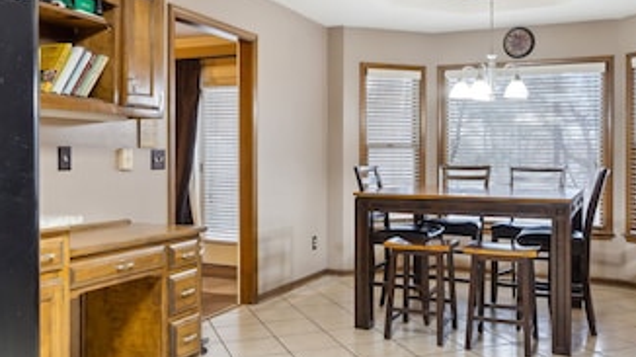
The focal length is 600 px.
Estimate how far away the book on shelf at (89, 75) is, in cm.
291.4
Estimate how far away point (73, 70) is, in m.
2.803
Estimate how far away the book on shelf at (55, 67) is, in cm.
278.3
